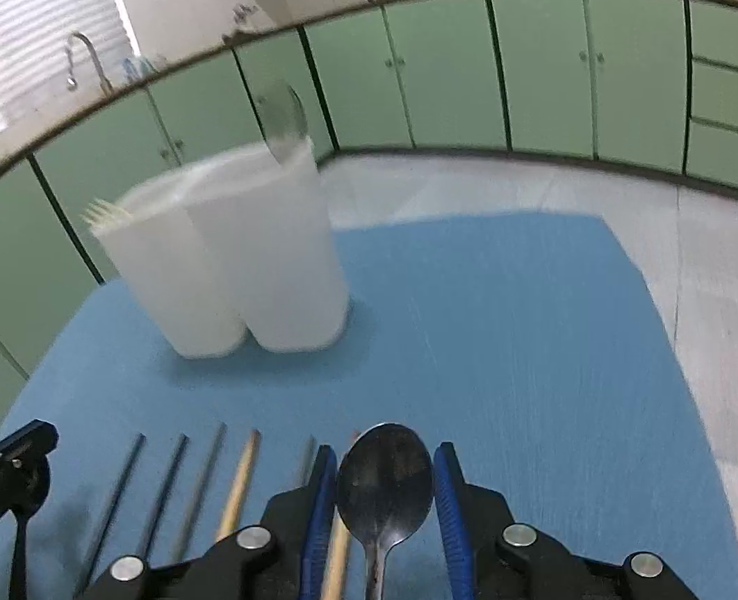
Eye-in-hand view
The camera is separated from the steel spoon seen at (385, 493) by 11.2 centimetres.
Pixel (80, 169) lies at roughly 116.0 centimetres from the camera.
Looking through the camera, pixel (483, 82) is about 152.4 centimetres away.
Of pixel (657, 33) and pixel (240, 208), the lower depth value goes to pixel (240, 208).
Between pixel (142, 530) and pixel (571, 507), the lens is nearest to pixel (571, 507).
From the steel spoon seen at (385, 493) to pixel (571, 507) it is 10.1 centimetres.
In this image, the depth of pixel (482, 46) is roughly 141.4 centimetres.
